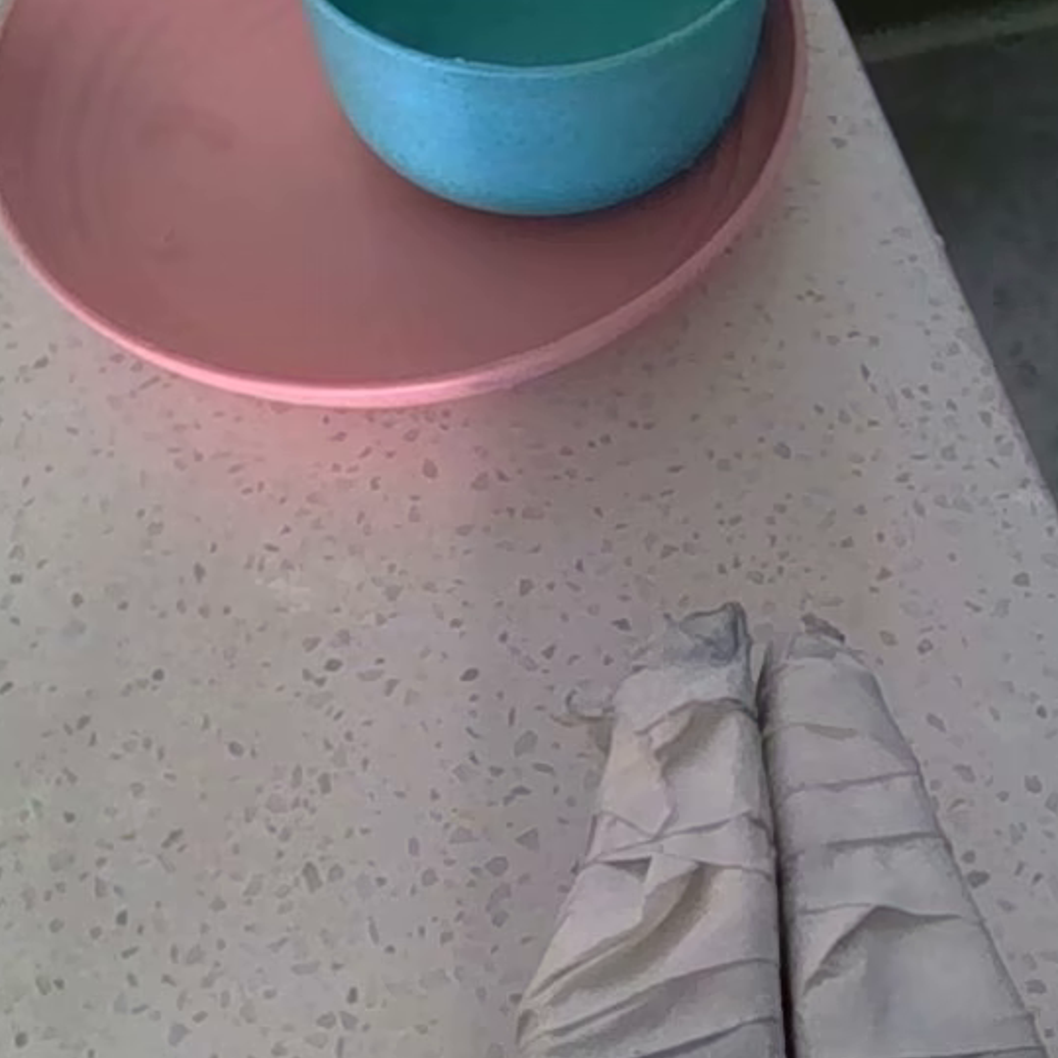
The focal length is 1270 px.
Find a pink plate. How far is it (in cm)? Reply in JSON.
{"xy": [218, 228], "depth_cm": 31.6}
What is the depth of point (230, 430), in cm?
30.6
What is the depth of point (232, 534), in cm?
29.6
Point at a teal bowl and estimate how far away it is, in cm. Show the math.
Location: (542, 101)
Edges: (340, 103), (737, 103)
Size in the image = 737 - 340 = 397 px
True size ≈ 9.2 cm
Depth = focal length · true size / size in the image = 1270 · 9.2 / 397 = 29.4 cm
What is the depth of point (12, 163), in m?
0.298
